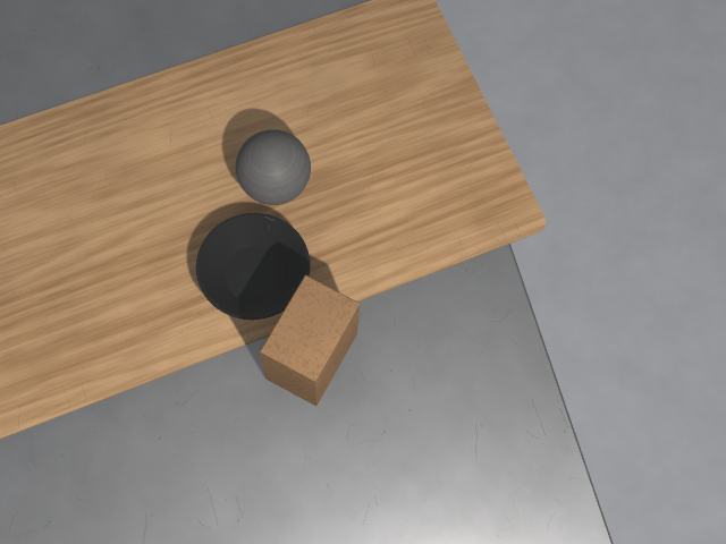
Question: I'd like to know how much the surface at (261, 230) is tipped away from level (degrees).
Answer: 47

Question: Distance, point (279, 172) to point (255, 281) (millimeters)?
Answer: 85

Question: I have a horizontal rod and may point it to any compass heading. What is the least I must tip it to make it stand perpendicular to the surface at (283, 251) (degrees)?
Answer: 44

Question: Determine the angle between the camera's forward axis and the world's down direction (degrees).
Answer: 20

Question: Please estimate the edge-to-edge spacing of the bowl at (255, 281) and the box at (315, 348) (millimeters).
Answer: 5

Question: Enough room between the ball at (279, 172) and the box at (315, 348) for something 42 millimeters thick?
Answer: Yes.

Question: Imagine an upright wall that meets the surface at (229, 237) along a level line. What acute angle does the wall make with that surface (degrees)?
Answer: 43

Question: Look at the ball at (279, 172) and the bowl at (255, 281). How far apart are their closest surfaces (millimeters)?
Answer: 8

